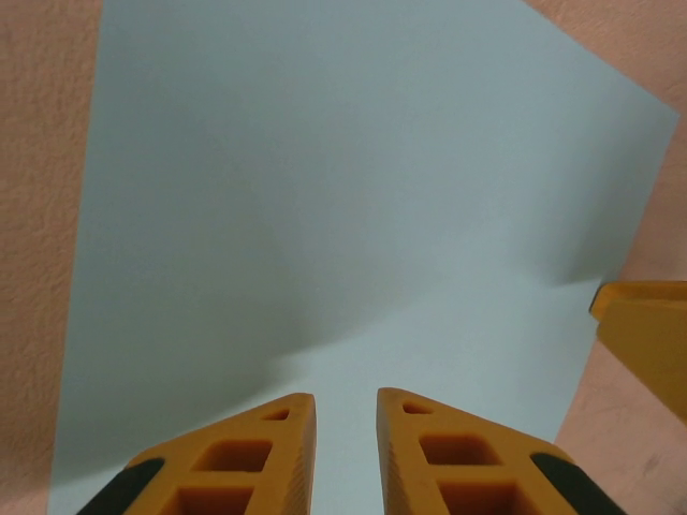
Input: whether the surface at (73,421) is farther from the viewer than the surface at (645,344)
Output: No.
Input: whether the surface at (486,172) is farther from the viewer than the surface at (561,486)
Output: Yes.
Input: Could you estimate how far the surface at (237,190) is from the camera? I need it in cm. Number only.
Output: 8.4
Input: distance from camera to the surface at (183,259)? I need it in cm. Number only.
Output: 8.2
Input: The surface at (233,440) and the surface at (486,172): distance? I need it in cm. Number only.
Output: 9.4
Input: distance camera the surface at (233,440)
I need it in cm. Number only.
Output: 7.1
